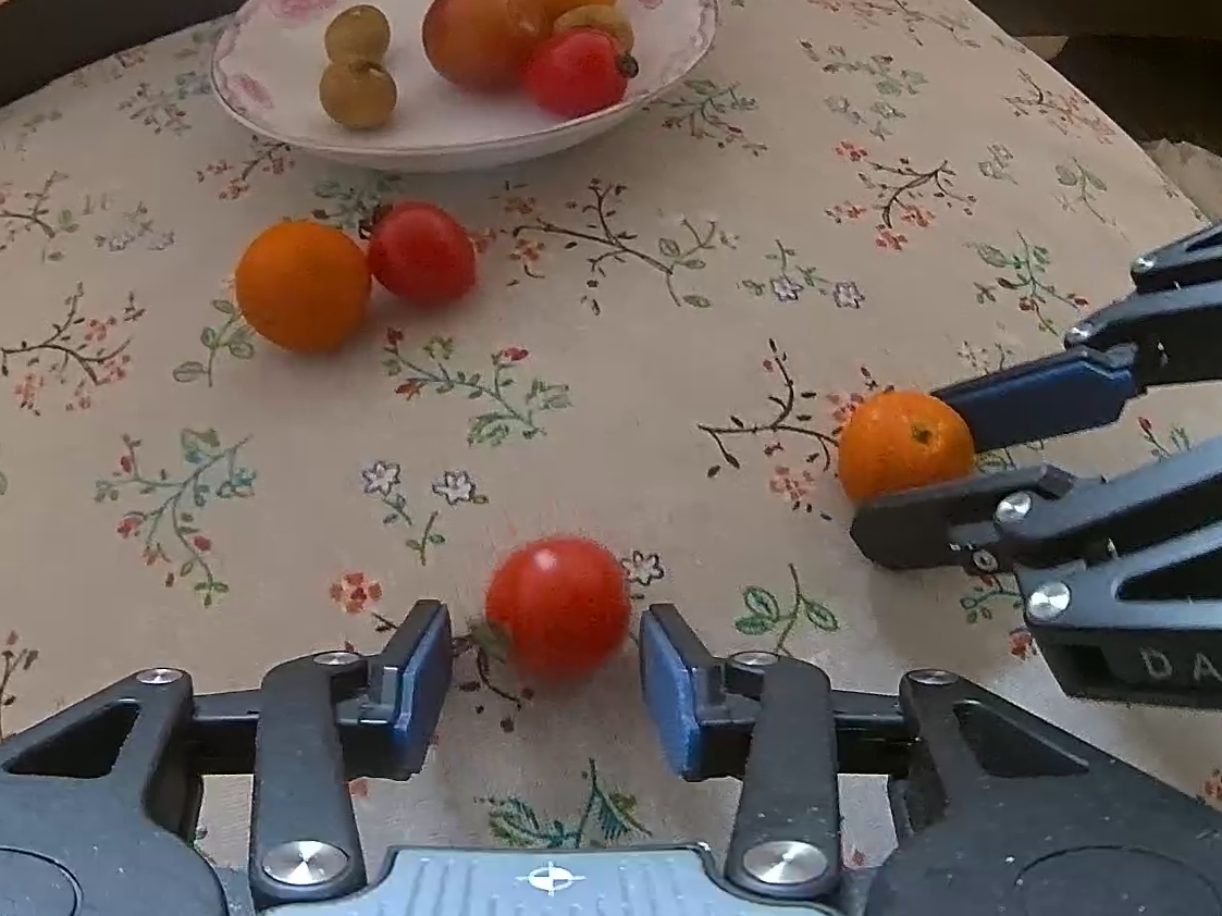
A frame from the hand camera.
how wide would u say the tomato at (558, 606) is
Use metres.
0.026 m.

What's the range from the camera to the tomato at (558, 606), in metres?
0.146 m.

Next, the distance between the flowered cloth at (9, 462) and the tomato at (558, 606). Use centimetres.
17.1 cm.

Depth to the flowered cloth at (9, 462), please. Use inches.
7.9 in.

